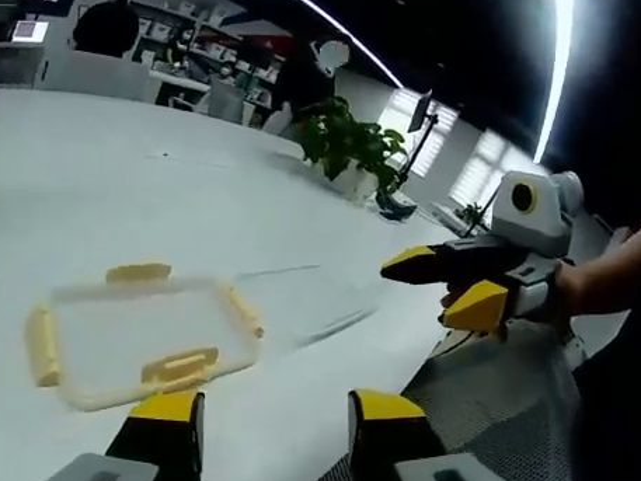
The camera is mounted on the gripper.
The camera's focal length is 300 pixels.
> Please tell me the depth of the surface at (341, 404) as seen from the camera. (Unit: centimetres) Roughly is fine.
24 cm
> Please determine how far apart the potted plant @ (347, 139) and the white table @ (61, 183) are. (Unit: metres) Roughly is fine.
0.76 m
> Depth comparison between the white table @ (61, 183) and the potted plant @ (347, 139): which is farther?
the potted plant
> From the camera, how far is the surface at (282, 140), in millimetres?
1390 mm
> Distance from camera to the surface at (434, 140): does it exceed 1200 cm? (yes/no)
no
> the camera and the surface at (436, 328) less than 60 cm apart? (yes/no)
yes
